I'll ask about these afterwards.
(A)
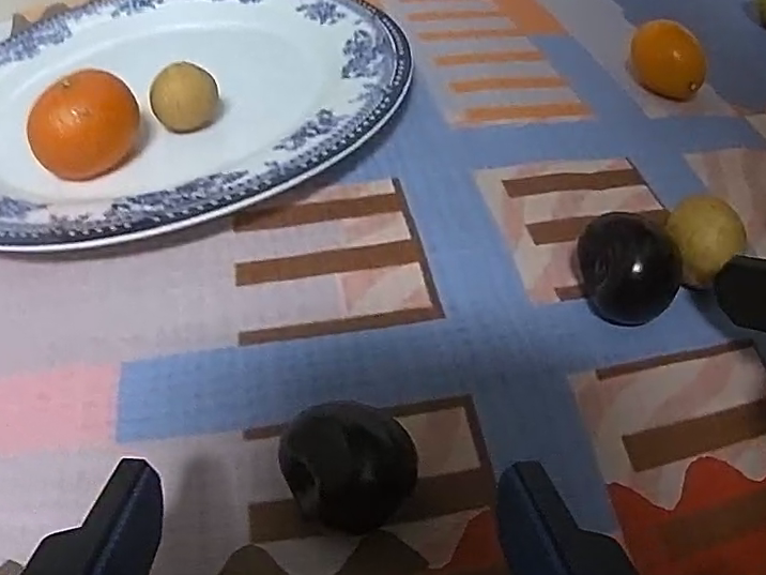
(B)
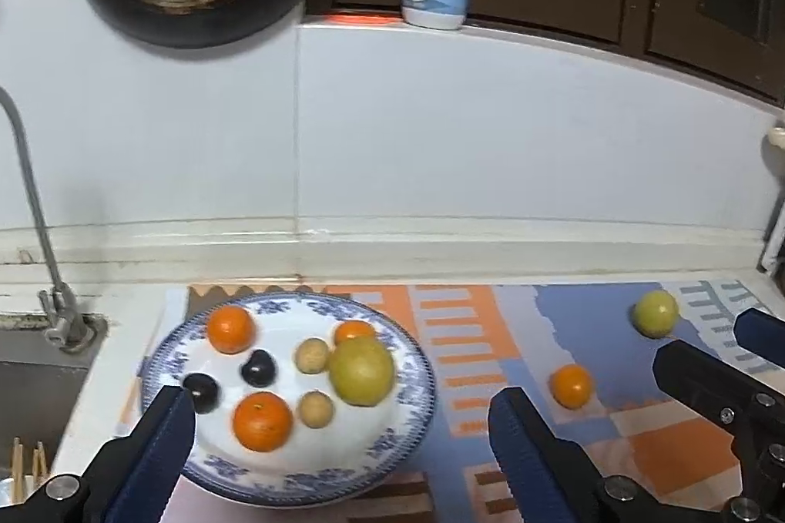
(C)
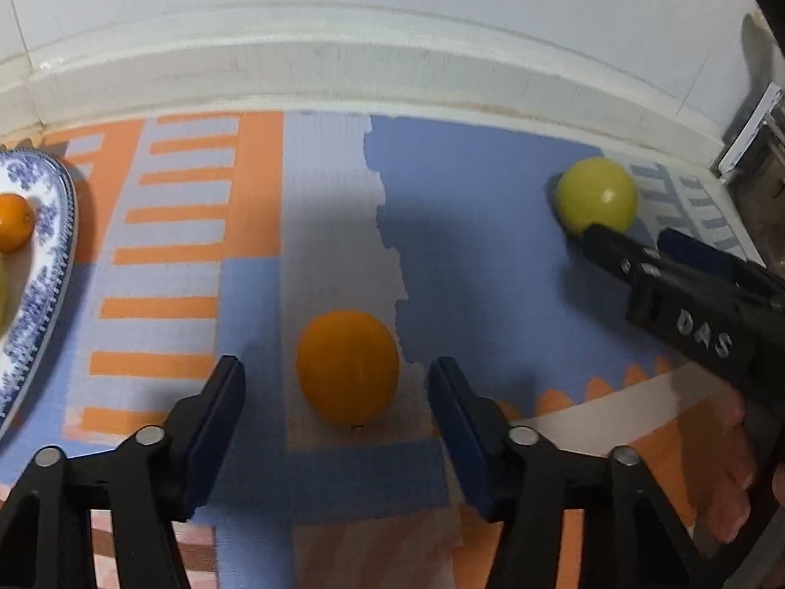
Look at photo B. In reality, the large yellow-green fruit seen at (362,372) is 0.046 m wide.
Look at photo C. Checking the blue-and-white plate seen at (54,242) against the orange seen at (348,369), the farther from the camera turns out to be the blue-and-white plate.
